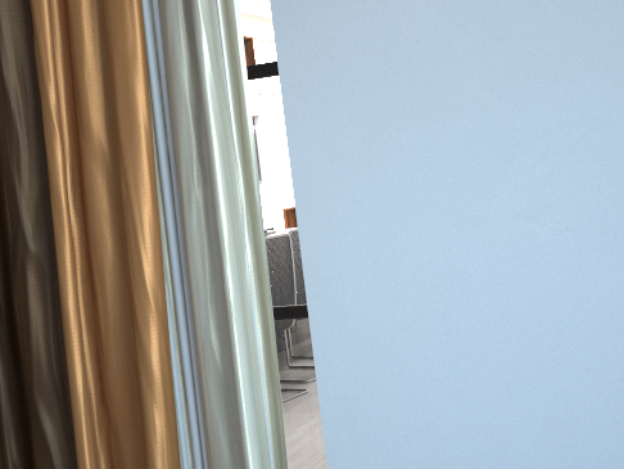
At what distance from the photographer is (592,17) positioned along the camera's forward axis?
1.94m

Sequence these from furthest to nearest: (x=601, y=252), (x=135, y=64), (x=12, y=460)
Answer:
(x=12, y=460)
(x=135, y=64)
(x=601, y=252)

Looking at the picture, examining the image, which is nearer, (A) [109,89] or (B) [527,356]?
(B) [527,356]

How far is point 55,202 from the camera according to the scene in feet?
7.10

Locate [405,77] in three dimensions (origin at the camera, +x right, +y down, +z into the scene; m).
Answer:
(0.17, -0.28, 2.06)

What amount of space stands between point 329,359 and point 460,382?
0.25m

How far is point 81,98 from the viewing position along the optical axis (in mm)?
2177

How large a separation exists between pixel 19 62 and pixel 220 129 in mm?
464

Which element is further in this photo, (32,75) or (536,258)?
(32,75)

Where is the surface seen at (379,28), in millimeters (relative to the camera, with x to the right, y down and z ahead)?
(124, -376, 2067)

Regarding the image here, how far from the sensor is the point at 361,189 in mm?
2107

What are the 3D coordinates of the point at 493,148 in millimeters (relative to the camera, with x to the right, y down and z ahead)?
(321, -153, 2018)

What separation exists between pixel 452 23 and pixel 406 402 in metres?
0.69

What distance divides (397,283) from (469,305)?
137 mm

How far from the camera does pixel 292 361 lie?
2.43 metres

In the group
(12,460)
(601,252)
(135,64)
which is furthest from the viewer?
(12,460)

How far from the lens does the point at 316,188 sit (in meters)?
2.14

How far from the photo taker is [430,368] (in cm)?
210

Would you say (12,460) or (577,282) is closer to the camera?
(577,282)

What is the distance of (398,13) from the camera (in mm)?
2053

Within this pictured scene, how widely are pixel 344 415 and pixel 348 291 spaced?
234 mm

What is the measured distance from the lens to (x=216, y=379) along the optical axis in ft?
7.04

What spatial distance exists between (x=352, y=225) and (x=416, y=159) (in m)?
0.17
